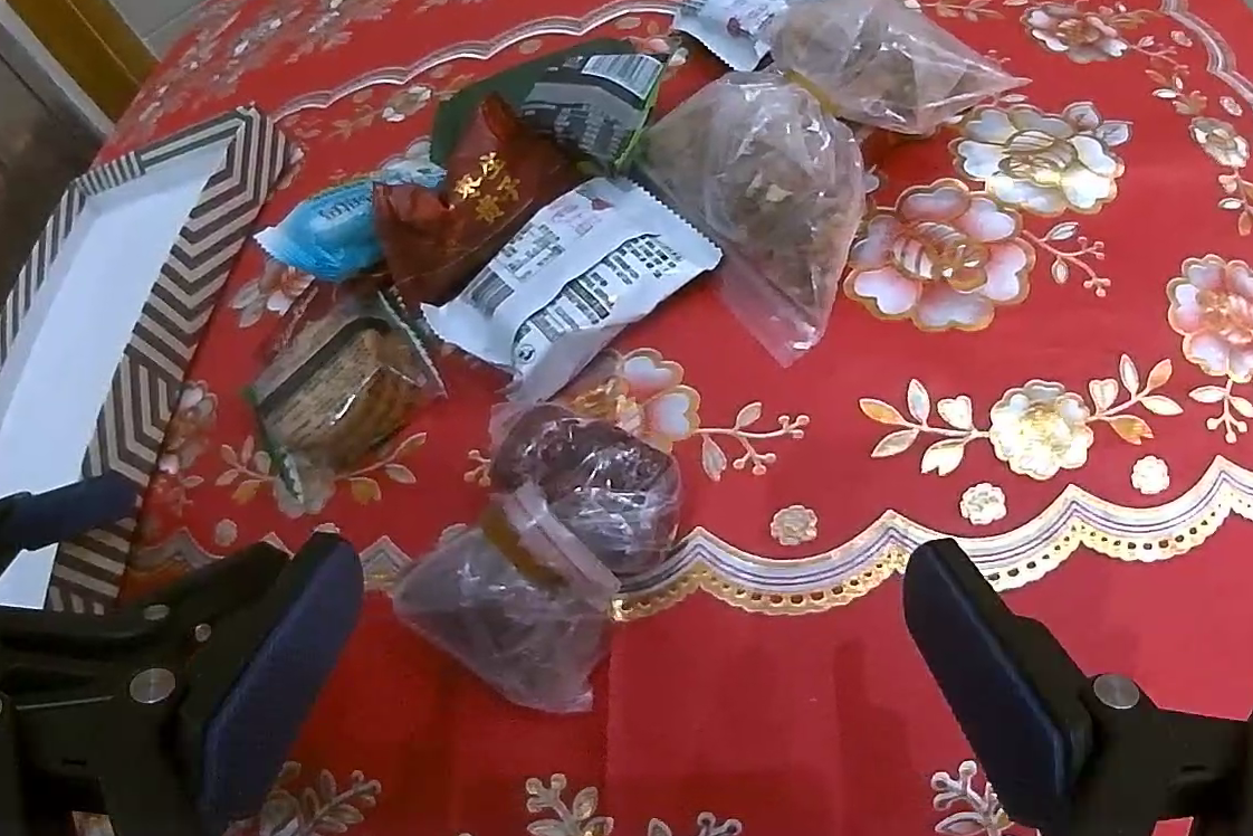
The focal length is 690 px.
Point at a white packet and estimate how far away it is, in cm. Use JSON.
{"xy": [605, 249], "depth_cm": 20.7}
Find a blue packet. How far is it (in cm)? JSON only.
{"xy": [326, 235], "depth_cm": 21.8}
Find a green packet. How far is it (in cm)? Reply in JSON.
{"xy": [593, 94], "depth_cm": 22.3}
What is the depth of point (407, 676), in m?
0.178
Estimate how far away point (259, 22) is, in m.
0.459
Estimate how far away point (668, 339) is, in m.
0.208
